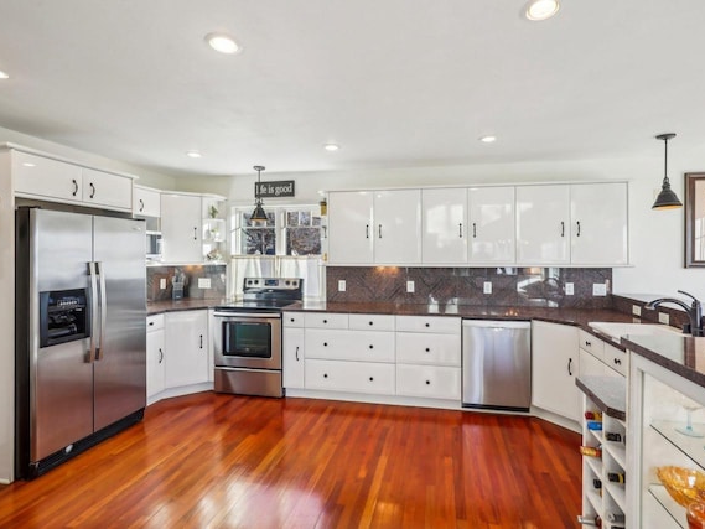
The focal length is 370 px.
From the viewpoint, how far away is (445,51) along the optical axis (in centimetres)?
171

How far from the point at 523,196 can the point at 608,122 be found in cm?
97

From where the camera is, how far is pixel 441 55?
175cm

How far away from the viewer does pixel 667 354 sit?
3.24 ft

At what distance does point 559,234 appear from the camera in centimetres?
339

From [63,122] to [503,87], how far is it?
303 cm

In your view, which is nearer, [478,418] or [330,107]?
[330,107]

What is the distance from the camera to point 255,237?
4.47m

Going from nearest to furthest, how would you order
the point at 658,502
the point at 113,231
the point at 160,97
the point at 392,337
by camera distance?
the point at 658,502, the point at 160,97, the point at 113,231, the point at 392,337

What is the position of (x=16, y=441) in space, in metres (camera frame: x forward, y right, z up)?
(2.38, -2.09, -1.11)

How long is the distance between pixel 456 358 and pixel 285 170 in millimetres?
2704

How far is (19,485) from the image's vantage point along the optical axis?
235cm

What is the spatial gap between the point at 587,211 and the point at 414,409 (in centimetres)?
243

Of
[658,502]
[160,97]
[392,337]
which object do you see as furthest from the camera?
[392,337]

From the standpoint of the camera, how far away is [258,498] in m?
2.15

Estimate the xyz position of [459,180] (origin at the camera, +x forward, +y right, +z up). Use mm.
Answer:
(3927, 1152, 906)

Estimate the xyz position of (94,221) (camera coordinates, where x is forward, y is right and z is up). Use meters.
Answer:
(2.73, -1.85, 0.31)

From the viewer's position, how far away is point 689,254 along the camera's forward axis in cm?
330

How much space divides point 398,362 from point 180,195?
2929 millimetres

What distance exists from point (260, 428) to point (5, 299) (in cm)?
193

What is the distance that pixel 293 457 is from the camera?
260cm

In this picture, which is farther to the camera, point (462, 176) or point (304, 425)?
point (462, 176)

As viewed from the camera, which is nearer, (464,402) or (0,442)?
(0,442)
